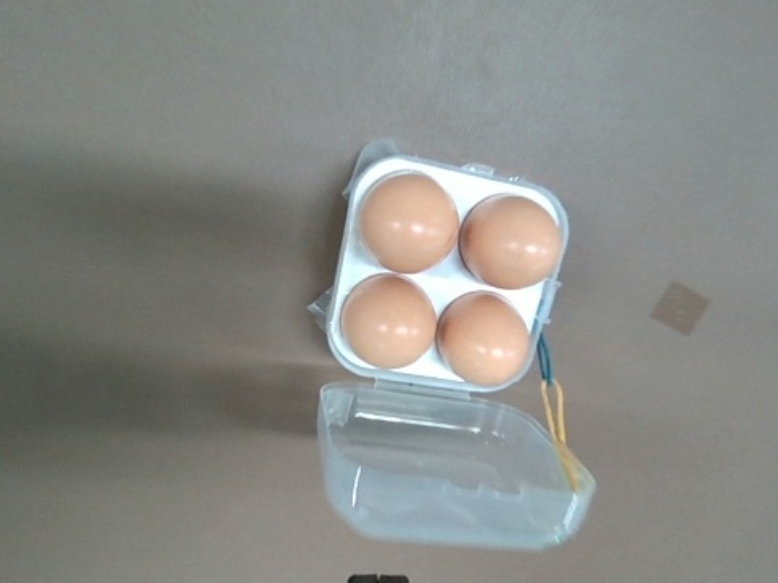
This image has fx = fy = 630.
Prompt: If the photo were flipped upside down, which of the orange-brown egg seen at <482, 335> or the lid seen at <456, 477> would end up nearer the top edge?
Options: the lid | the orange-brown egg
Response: the lid

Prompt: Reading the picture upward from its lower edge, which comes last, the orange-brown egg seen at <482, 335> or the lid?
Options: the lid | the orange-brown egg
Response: the orange-brown egg

